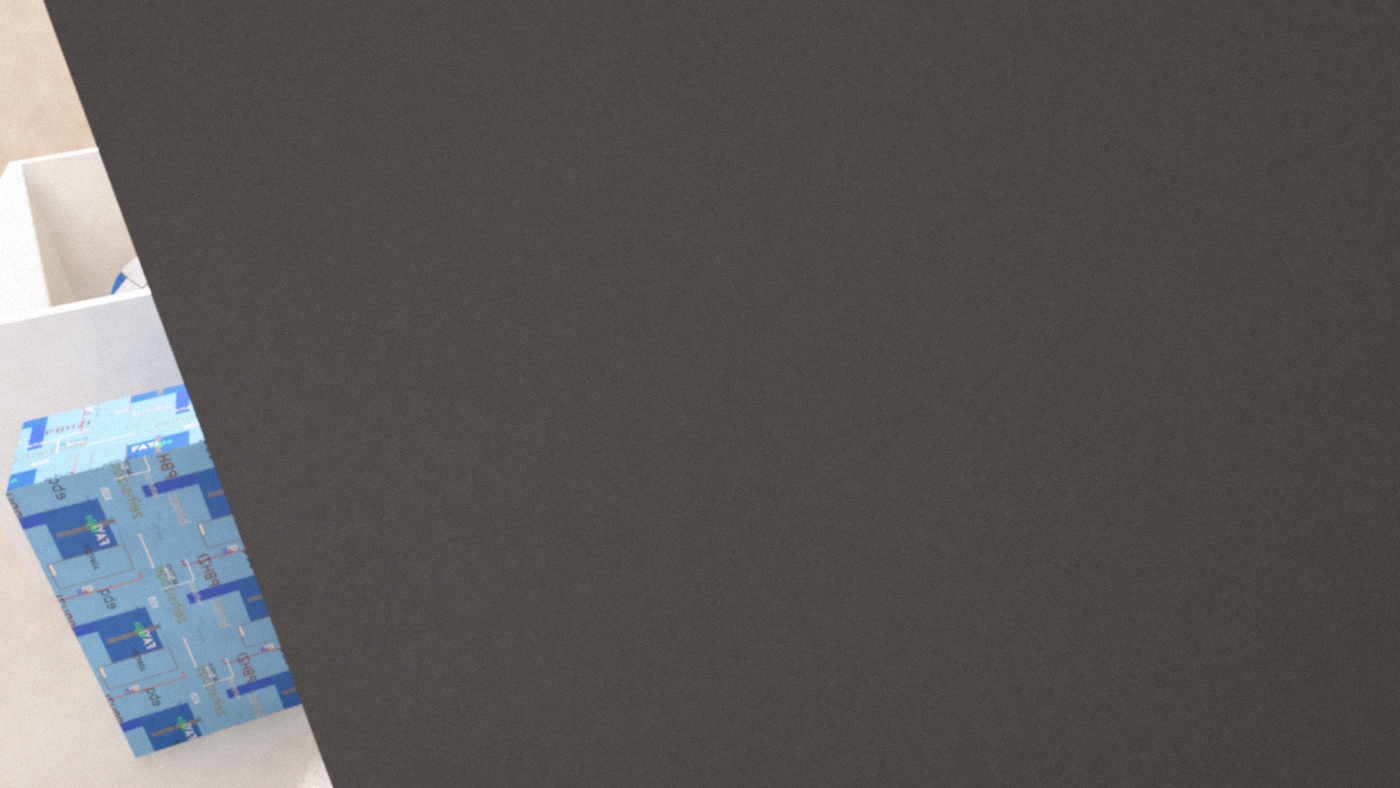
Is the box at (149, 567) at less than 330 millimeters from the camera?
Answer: No
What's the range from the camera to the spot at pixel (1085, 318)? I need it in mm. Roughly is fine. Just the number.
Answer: 244
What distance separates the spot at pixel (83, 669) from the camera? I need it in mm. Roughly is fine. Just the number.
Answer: 588
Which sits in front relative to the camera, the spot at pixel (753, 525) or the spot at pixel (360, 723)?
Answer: spot at pixel (753, 525)
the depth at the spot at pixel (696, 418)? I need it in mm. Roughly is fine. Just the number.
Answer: 296
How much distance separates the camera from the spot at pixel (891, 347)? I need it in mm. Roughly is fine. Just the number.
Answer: 264
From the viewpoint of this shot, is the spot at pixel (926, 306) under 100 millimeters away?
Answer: No
